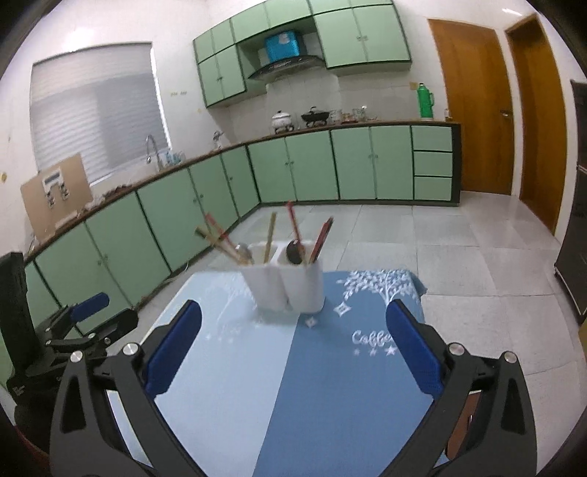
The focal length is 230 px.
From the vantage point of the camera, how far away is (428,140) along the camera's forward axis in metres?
1.518

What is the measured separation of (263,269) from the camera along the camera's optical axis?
0.380 meters

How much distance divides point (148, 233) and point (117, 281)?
40.7cm

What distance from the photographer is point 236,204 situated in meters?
2.182

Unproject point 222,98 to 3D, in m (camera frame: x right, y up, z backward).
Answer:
(-0.822, 1.636, -2.133)

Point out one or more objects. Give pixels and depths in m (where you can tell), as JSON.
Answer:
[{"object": "table", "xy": [367, 367], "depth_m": 0.290}, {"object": "spoon", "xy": [294, 251]}]

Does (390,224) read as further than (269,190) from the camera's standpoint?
No

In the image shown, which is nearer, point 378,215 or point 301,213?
point 378,215

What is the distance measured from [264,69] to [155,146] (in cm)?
130.9

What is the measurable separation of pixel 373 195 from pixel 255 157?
128.7cm

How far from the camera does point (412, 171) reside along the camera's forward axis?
5.666 feet

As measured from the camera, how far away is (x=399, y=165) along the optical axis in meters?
1.750

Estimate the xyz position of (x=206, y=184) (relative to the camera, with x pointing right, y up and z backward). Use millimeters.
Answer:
(-751, 475, -1787)

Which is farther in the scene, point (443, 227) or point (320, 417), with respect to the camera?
point (443, 227)

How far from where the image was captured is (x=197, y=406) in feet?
0.863

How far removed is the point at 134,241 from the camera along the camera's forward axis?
4.074 feet

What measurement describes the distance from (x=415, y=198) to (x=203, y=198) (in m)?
1.886

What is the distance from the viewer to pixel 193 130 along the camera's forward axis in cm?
218.3
